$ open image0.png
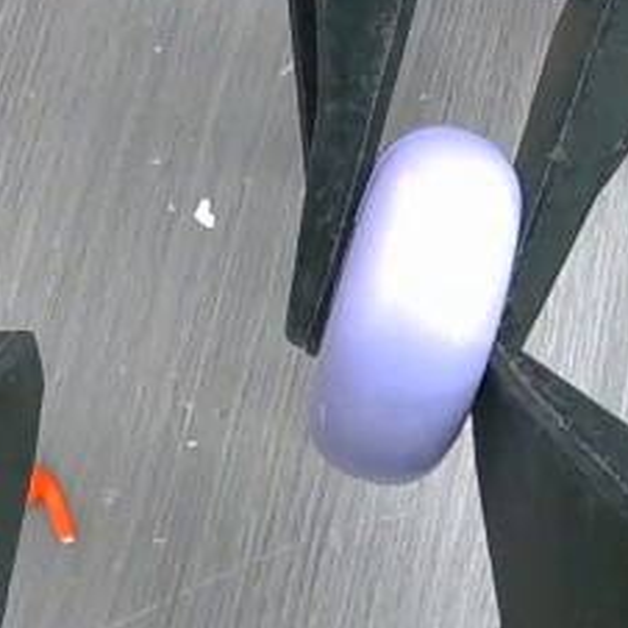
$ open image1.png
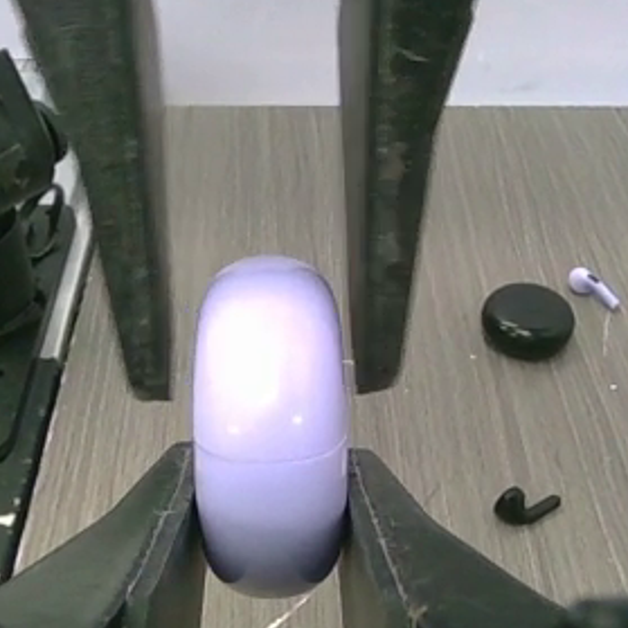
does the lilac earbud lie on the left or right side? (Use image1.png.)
Right.
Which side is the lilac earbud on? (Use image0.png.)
Right.
